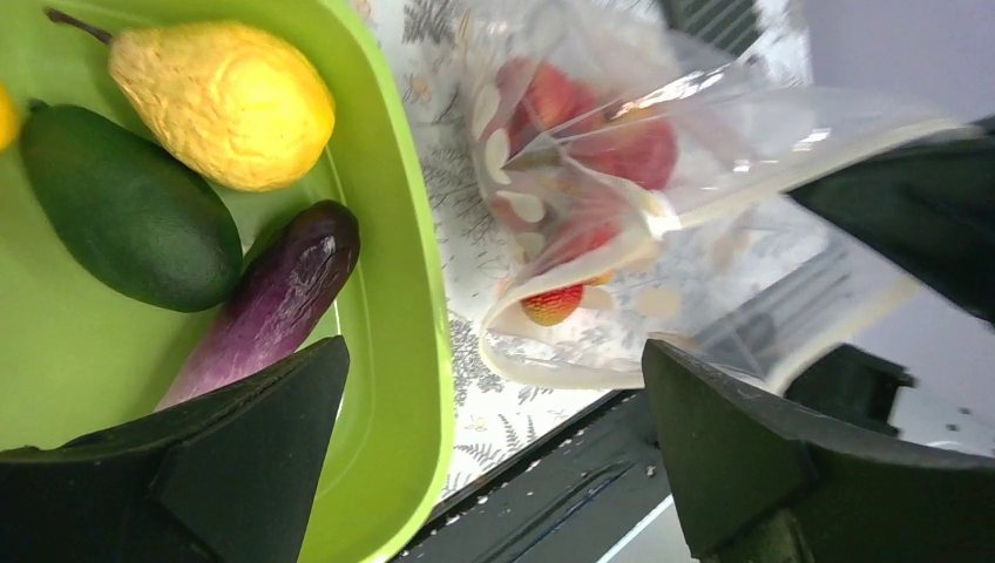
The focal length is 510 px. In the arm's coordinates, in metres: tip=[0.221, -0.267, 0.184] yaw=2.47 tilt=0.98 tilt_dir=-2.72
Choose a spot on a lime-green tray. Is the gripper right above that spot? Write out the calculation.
Lime-green tray: at (94, 348)
Going straight down, the gripper lands at: (327, 308)
Error right in the image ~ -0.107 m
Error up in the image ~ -0.015 m
Image right, in the arm's axes = (cos(yaw), sin(yaw)) = (cos(2.47), sin(2.47)) = (-0.783, 0.622)
Image up, in the arm's axes = (-sin(yaw), cos(yaw)) = (-0.622, -0.783)
Move = error right * image right + error up * image up = -0.107 * (-0.783, 0.622) + (-0.015) * (-0.622, -0.783) = (0.093, -0.055) m
Goal = tip + move = (0.221, -0.267) + (0.093, -0.055) = (0.314, -0.322) m
Distance to move = sqrt(0.093**2 + (-0.055)**2) = 0.108 m
Lined up (within 0.02 m)? 0.108 >= 0.02, so no
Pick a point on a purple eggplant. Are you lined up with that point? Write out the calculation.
Purple eggplant: at (291, 282)
Going straight down, the gripper lands at: (327, 308)
Error right in the image ~ -0.027 m
Error up in the image ~ 0.017 m
Image right, in the arm's axes = (cos(yaw), sin(yaw)) = (cos(2.47), sin(2.47)) = (-0.783, 0.622)
Image up, in the arm's axes = (-sin(yaw), cos(yaw)) = (-0.622, -0.783)
Move = error right * image right + error up * image up = -0.027 * (-0.783, 0.622) + 0.017 * (-0.622, -0.783) = (0.011, -0.030) m
Goal = tip + move = (0.221, -0.267) + (0.011, -0.030) = (0.232, -0.297) m
Distance to move = sqrt(0.011**2 + (-0.030)**2) = 0.032 m
Lined up (within 0.02 m)? 0.032 >= 0.02, so no
